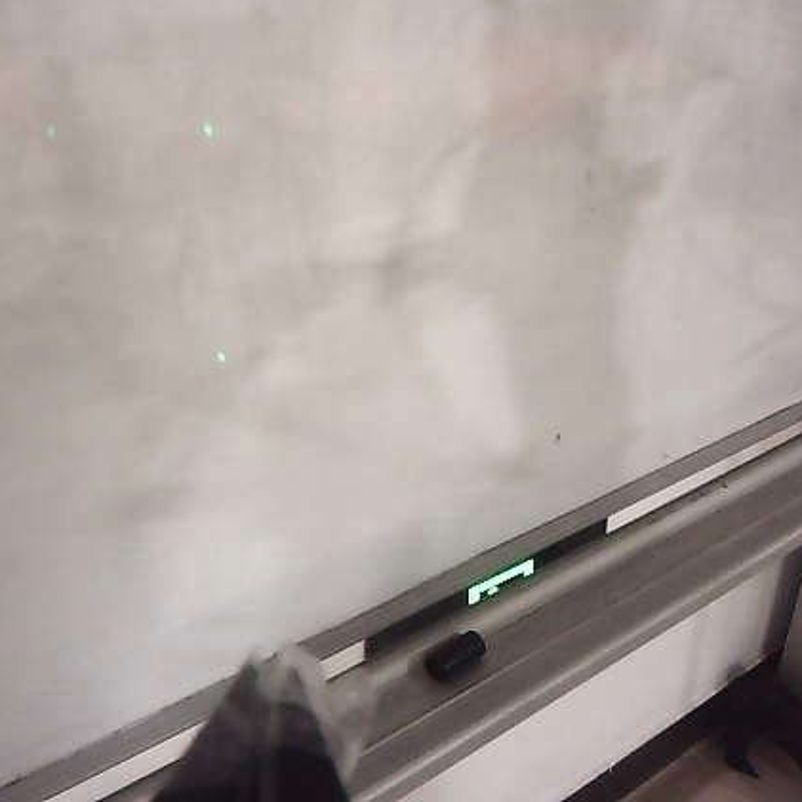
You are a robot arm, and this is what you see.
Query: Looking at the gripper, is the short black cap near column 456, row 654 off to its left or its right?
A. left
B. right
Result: B.
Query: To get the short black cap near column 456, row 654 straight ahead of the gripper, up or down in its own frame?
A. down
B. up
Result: A.
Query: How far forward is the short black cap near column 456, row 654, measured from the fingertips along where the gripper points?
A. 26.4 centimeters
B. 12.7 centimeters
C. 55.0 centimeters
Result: A.
